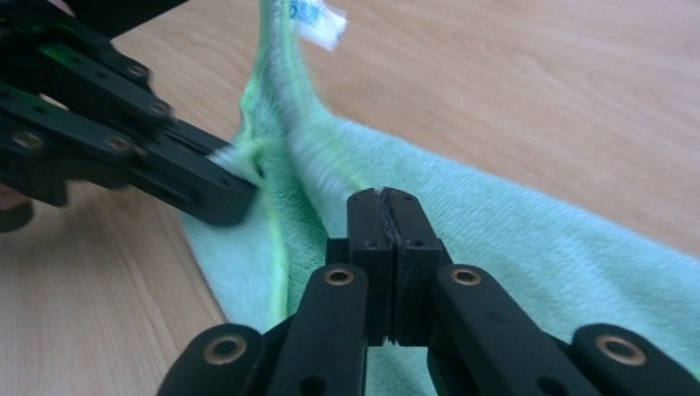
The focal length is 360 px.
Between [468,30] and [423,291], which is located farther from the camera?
[468,30]

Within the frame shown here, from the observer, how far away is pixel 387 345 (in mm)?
112

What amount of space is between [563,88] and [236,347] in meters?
0.21

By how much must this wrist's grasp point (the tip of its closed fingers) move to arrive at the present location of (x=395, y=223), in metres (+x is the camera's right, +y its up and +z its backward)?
(0.002, 0.000, 0.024)

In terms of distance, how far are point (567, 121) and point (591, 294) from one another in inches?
3.67

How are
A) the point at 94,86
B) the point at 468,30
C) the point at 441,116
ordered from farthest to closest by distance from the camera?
the point at 468,30, the point at 441,116, the point at 94,86

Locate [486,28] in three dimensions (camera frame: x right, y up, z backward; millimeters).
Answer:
(95, 117, -248)

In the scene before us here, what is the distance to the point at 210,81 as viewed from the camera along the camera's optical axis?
0.933ft

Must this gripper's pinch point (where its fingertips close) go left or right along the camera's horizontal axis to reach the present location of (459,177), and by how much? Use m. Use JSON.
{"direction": "right", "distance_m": 0.042}

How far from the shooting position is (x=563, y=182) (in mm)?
157

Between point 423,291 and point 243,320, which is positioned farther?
point 243,320

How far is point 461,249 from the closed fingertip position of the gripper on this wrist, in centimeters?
5.0

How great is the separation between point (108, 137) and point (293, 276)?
8.6 centimetres

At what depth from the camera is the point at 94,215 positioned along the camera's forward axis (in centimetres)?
21.2

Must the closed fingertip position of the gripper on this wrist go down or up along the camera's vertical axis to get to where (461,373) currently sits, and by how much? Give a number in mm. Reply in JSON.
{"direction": "down", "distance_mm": 24}

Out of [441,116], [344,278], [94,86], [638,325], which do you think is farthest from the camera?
[441,116]

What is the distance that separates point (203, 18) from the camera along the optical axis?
0.38m

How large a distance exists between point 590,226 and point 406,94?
12.5 cm

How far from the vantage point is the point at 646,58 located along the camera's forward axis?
0.640 feet

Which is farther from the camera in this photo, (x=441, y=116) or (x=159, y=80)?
(x=159, y=80)

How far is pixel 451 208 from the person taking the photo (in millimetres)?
157

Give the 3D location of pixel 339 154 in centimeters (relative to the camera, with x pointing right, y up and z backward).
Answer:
(-0.5, 2.1, -17.6)

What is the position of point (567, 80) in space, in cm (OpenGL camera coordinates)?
(12.1, 6.5, -19.8)

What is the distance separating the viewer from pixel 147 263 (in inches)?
7.06

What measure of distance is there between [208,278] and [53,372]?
0.240 ft

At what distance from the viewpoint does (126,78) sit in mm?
150
